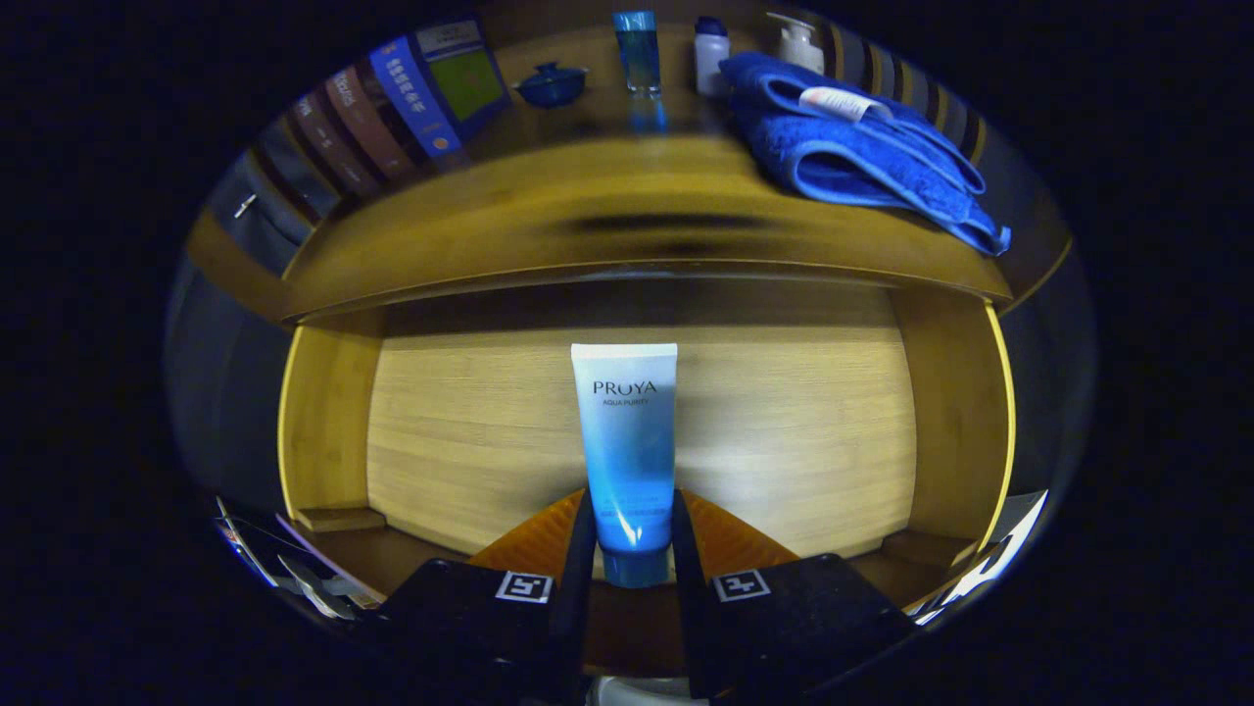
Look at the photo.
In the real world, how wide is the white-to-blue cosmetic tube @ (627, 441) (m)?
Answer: 0.033
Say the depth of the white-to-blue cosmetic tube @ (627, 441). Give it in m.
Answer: 0.110
